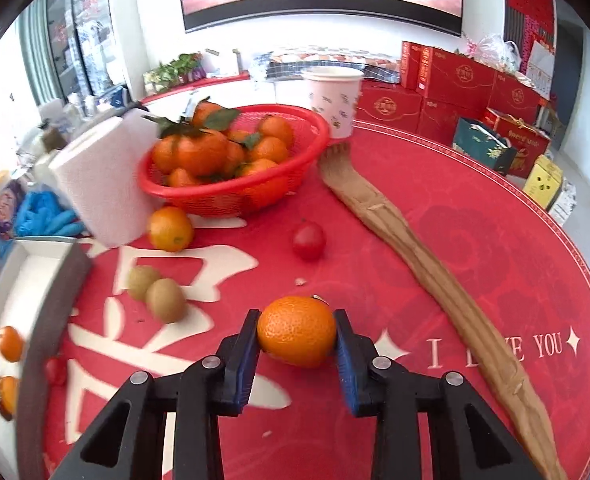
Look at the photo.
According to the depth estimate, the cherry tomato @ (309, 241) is 15.4 cm from the camera.
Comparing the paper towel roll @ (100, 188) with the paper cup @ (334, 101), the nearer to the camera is the paper towel roll.
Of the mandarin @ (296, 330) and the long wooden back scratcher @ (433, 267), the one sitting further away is the long wooden back scratcher.
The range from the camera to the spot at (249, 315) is 10.5 cm.
